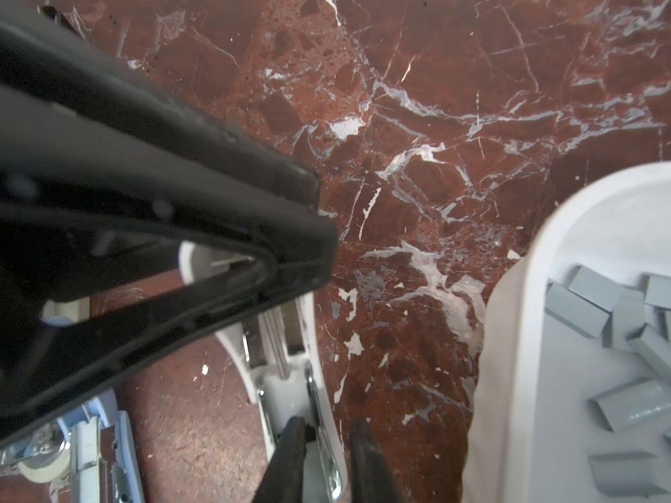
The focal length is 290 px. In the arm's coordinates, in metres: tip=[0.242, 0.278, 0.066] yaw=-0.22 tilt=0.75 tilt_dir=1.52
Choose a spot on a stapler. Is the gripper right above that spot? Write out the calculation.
Stapler: at (278, 388)
Going straight down, the gripper lands at: (320, 430)
Error right in the image ≈ -0.012 m
Error up in the image ≈ 0.013 m
Image right, in the arm's axes = (cos(yaw), sin(yaw)) = (cos(-0.22), sin(-0.22)) = (0.976, -0.218)
Image up, in the arm's axes = (-sin(yaw), cos(yaw)) = (0.218, 0.976)
Move = error right * image right + error up * image up = -0.012 * (0.976, -0.218) + 0.013 * (0.218, 0.976) = (-0.009, 0.015) m
New position = tip + move = (0.242, 0.278) + (-0.009, 0.015) = (0.233, 0.293) m
Length of the move = sqrt((-0.009)^2 + 0.015^2) = 0.017 m
Lined up (within 0.02 m)? 0.017 < 0.02, so yes
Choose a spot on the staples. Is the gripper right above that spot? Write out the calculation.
Staples: at (595, 290)
Going straight down, the gripper lands at: (320, 430)
Error right in the image ≈ 0.122 m
Error up in the image ≈ 0.048 m
Image right, in the arm's axes = (cos(yaw), sin(yaw)) = (cos(-0.22), sin(-0.22)) = (0.976, -0.218)
Image up, in the arm's axes = (-sin(yaw), cos(yaw)) = (0.218, 0.976)
Move = error right * image right + error up * image up = 0.122 * (0.976, -0.218) + 0.048 * (0.218, 0.976) = (0.130, 0.020) m
New position = tip + move = (0.242, 0.278) + (0.130, 0.020) = (0.372, 0.298) m
Length of the move = sqrt(0.130^2 + 0.020^2) = 0.132 m
Lined up (within 0.02 m)? 0.132 >= 0.02, so no
